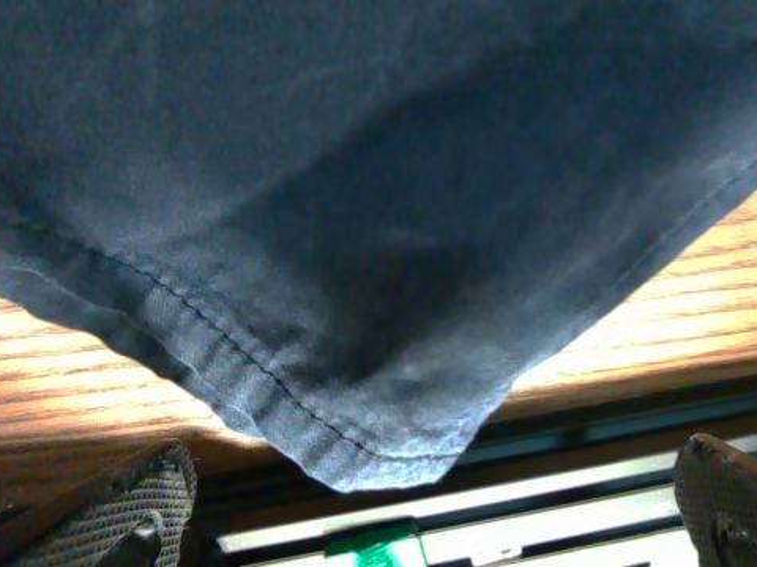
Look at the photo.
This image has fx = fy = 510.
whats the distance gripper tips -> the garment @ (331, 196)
5.3cm
